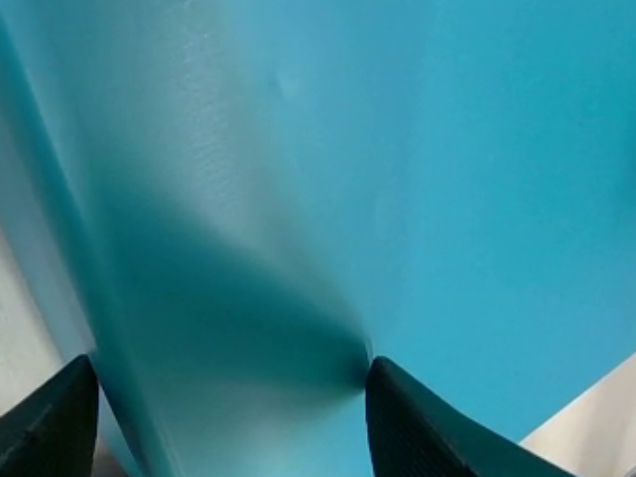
<question>closest to cam between point (185, 449) and point (592, 140)?</question>
<answer>Point (185, 449)</answer>
<question>Estimate the distance from the camera to point (172, 43). Roughly is fine. Spell it out.</question>
<answer>One hundred one millimetres</answer>
<question>What is the direct line distance between point (172, 43) and point (293, 157)? Roughly is fine. Spell it out.</question>
<answer>Twenty-nine millimetres</answer>
<question>Need depth of point (10, 278) from the camera. Roughly is fine. Spell it out.</question>
<answer>One hundred sixty-seven millimetres</answer>
<question>what is distance of point (295, 131) to the camera
Roughly is fine. Spell it out.</question>
<answer>One hundred nineteen millimetres</answer>
<question>How far into the scene is point (140, 375), counting from the camera? Roughly is fine. Spell it out.</question>
<answer>One hundred eighteen millimetres</answer>
